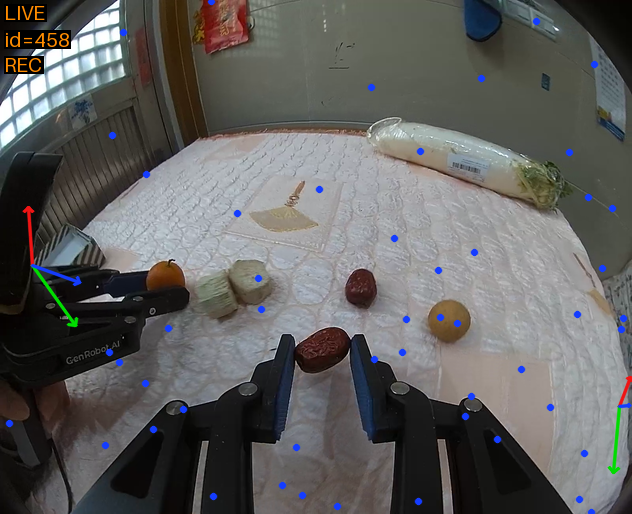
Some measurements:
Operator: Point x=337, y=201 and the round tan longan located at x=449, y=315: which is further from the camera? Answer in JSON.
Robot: {"value": "point x=337, y=201"}
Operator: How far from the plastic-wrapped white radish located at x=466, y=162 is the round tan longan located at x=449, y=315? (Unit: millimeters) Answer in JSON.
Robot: {"value_mm": 254}
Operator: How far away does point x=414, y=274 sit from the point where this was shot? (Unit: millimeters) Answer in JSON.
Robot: {"value_mm": 182}
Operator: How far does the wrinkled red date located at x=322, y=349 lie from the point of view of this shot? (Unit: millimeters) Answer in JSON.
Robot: {"value_mm": 114}
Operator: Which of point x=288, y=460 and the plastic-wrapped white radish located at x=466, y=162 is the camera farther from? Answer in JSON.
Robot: {"value": "plastic-wrapped white radish located at x=466, y=162"}
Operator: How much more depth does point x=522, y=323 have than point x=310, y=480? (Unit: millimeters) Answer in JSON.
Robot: {"value_mm": 45}
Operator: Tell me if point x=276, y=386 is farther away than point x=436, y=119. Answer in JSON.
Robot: {"value": false}
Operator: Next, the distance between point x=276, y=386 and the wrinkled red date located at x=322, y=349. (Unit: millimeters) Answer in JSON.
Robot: {"value_mm": 37}
